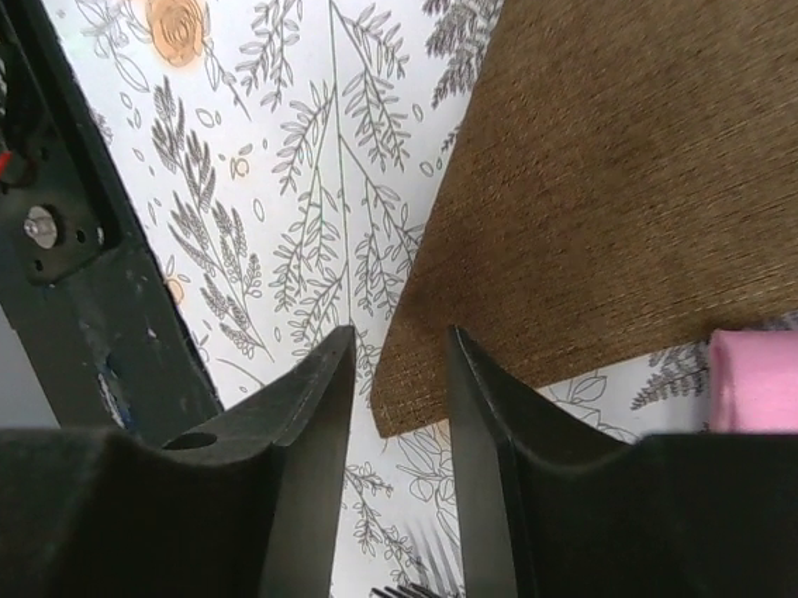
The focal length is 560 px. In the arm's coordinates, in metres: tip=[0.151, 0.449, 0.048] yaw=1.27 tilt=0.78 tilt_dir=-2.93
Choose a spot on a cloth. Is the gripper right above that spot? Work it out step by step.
Cloth: pixel (774, 380)
Where the gripper would land: (431, 316)
Error right in the picture ≈ 0.088 m
Error up in the picture ≈ 0.000 m
Picture right, in the arm's axes = (cos(yaw), sin(yaw)) = (cos(1.27), sin(1.27)) = (0.296, 0.955)
Picture up, in the arm's axes = (-sin(yaw), cos(yaw)) = (-0.955, 0.296)
Move = error right * picture right + error up * picture up = 0.088 * (0.296, 0.955) + 0.000 * (-0.955, 0.296) = (0.026, 0.084) m
Goal = tip + move = (0.151, 0.449) + (0.026, 0.084) = (0.177, 0.533) m
Distance to move = sqrt(0.026^2 + 0.084^2) = 0.088 m
Lined up (within 0.02 m)? 0.088 >= 0.02, so no
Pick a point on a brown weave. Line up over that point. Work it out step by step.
Brown weave: pixel (646, 193)
Where the gripper would land: (431, 316)
Error right in the picture ≈ 0.057 m
Error up in the picture ≈ 0.039 m
Picture right, in the arm's axes = (cos(yaw), sin(yaw)) = (cos(1.27), sin(1.27)) = (0.296, 0.955)
Picture up, in the arm's axes = (-sin(yaw), cos(yaw)) = (-0.955, 0.296)
Move = error right * picture right + error up * picture up = 0.057 * (0.296, 0.955) + 0.039 * (-0.955, 0.296) = (-0.020, 0.066) m
Goal = tip + move = (0.151, 0.449) + (-0.020, 0.066) = (0.131, 0.515) m
Distance to move = sqrt((-0.020)^2 + 0.066^2) = 0.069 m
Lined up before the move (within 0.02 m)? 0.069 >= 0.02, so no
